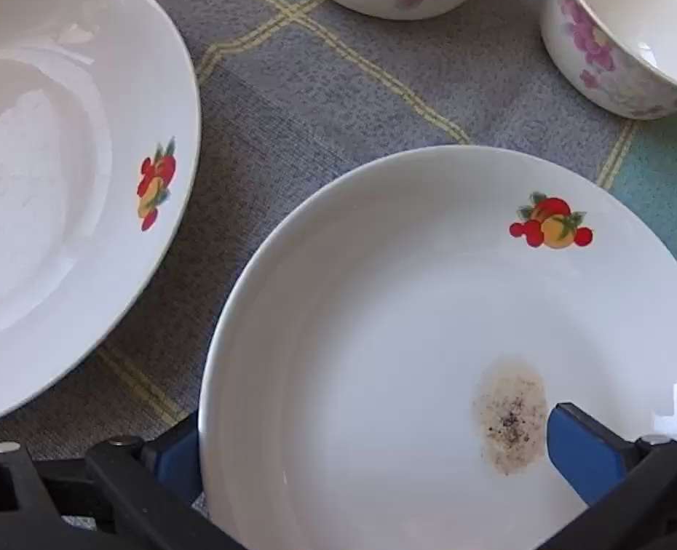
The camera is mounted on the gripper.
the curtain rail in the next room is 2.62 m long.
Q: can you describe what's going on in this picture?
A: a few white dishes sit on a grey cloth with yellow lines, some decorated with fruit and others with pink flowers. the dish nearest the camera has a brownish, speckled stain on it. dark gripper fingers with blue pads reach in from the bottom of the view.
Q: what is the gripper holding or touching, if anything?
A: it looks like the rim of a white dish
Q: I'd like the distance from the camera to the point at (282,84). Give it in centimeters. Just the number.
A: 20.8
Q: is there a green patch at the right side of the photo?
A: yes, there is
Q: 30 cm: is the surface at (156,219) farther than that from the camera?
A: No.
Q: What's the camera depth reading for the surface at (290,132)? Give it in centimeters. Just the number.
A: 20.0
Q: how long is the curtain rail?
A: the curtain rail is 2.62 m long.
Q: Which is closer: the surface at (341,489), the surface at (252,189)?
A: surface at (341,489)
